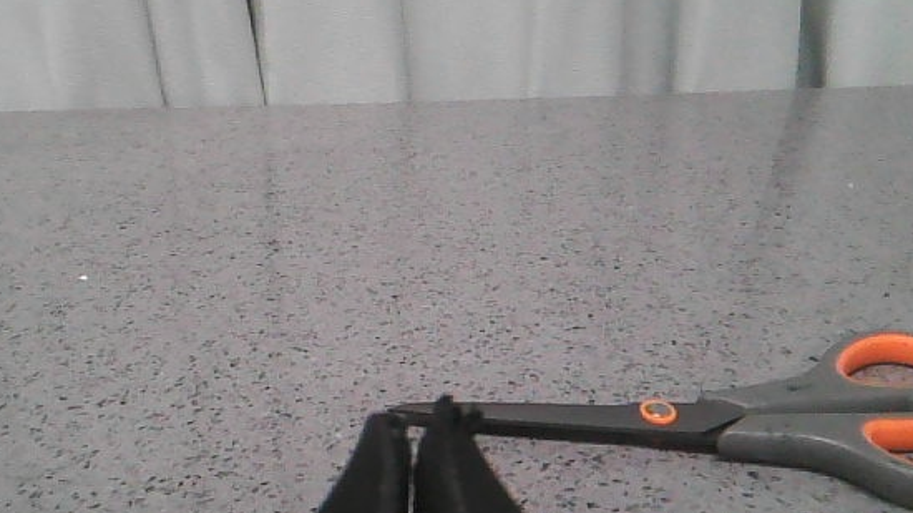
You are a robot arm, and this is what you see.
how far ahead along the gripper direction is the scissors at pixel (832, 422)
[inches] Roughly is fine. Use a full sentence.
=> The remaining forward travel before the fingers are even with the scissors at pixel (832, 422) is 4 inches.
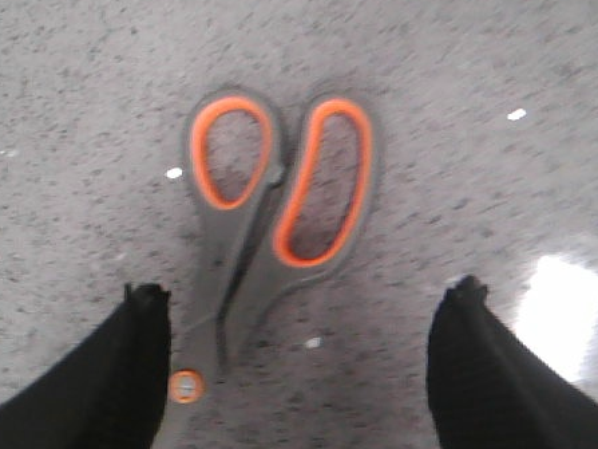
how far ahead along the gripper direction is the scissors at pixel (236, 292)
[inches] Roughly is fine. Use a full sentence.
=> The remaining forward travel before the fingers are even with the scissors at pixel (236, 292) is 4 inches.
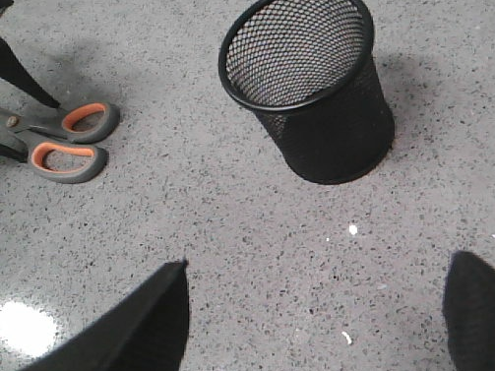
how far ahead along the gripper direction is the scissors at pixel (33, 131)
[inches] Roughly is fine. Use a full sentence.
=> The remaining forward travel before the fingers are even with the scissors at pixel (33, 131) is 12 inches.
